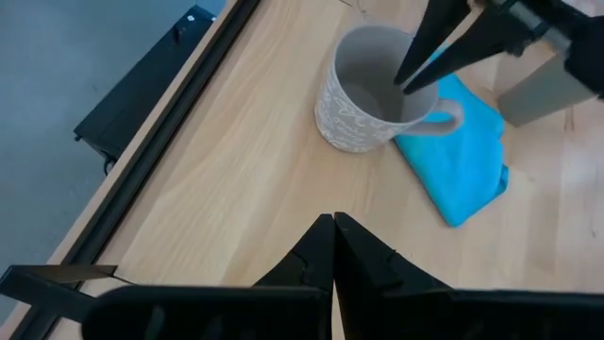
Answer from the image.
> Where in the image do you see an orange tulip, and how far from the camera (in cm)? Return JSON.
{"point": null, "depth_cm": null}
> Any grey handled mug in view? Return JSON.
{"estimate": true}
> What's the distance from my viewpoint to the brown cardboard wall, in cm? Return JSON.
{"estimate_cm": null}
